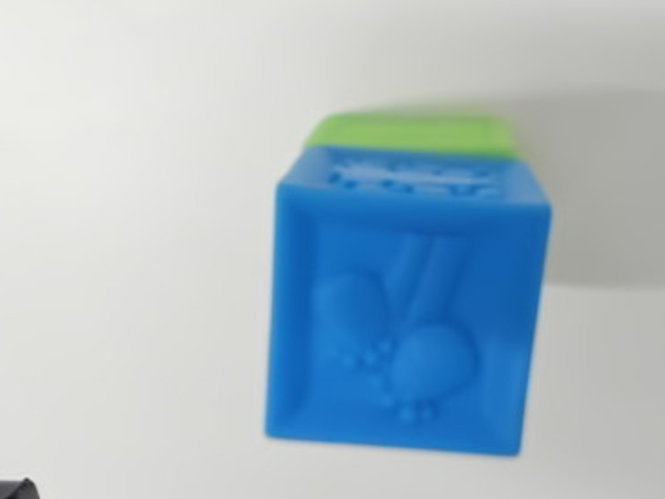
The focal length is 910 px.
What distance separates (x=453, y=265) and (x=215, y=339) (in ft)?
0.43

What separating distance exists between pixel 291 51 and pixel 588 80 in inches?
3.41

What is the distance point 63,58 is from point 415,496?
17.5 centimetres

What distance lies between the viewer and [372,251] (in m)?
0.18

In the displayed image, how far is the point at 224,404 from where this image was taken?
0.30m

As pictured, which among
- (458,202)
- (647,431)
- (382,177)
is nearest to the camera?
(458,202)

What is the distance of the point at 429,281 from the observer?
181 millimetres

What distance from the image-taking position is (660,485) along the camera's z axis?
0.963 feet

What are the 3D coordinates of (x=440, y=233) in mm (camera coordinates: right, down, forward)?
(21, -3, 177)

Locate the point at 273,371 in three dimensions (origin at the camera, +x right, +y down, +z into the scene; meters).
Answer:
(-0.012, 0.025, 0.186)

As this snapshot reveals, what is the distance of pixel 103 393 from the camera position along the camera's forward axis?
0.994 ft

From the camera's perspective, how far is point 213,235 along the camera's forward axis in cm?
28.5

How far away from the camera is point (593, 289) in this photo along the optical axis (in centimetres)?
27.8

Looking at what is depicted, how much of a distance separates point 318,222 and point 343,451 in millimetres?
141

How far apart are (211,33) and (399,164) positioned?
0.08 meters

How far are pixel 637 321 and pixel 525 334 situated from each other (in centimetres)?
11.5

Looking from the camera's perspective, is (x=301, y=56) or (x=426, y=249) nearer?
(x=426, y=249)

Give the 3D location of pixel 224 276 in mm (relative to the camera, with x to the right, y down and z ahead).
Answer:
(-33, 8, 288)

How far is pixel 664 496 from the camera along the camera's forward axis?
11.60 inches

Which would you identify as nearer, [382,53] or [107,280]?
[382,53]

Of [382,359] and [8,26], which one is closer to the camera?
[382,359]

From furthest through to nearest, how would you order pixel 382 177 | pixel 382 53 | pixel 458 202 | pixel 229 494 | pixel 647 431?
1. pixel 229 494
2. pixel 647 431
3. pixel 382 53
4. pixel 382 177
5. pixel 458 202

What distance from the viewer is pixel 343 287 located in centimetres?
18.3
